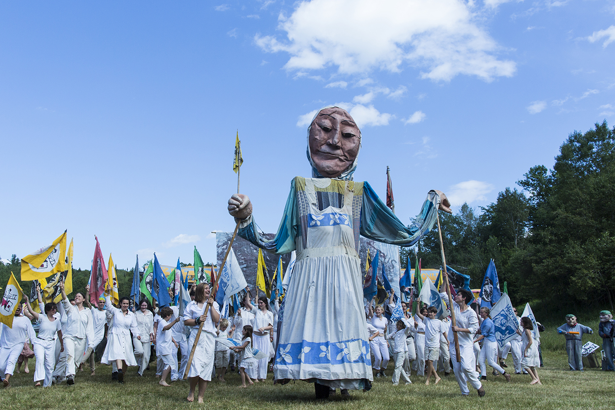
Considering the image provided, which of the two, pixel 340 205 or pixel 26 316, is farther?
pixel 26 316

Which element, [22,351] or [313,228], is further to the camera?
[22,351]

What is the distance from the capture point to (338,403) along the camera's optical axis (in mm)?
7016

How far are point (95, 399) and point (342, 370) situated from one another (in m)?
4.00

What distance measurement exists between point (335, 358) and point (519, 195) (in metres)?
65.1

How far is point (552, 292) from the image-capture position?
3899 cm

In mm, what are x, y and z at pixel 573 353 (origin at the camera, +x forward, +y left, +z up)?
(16271, -8147, -4584)

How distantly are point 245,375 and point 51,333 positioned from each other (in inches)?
166

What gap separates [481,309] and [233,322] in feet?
21.7

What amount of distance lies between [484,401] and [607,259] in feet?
102

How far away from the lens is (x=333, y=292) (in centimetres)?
736

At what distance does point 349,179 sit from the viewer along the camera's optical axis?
27.1 ft

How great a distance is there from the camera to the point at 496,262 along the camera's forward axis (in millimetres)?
60181

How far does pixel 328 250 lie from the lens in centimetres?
769

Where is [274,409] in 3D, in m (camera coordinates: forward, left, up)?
(6.61, 0.43, -2.64)

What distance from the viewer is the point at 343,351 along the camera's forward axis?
7.08m

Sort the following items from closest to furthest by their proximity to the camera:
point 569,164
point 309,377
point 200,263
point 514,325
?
point 309,377, point 514,325, point 200,263, point 569,164

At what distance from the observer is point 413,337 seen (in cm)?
1256

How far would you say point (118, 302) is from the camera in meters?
14.3

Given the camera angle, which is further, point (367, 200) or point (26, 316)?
point (26, 316)

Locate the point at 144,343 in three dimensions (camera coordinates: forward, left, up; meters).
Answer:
(13.05, 4.19, -3.57)

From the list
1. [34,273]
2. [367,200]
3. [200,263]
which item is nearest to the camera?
[367,200]

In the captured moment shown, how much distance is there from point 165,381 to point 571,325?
12.1m
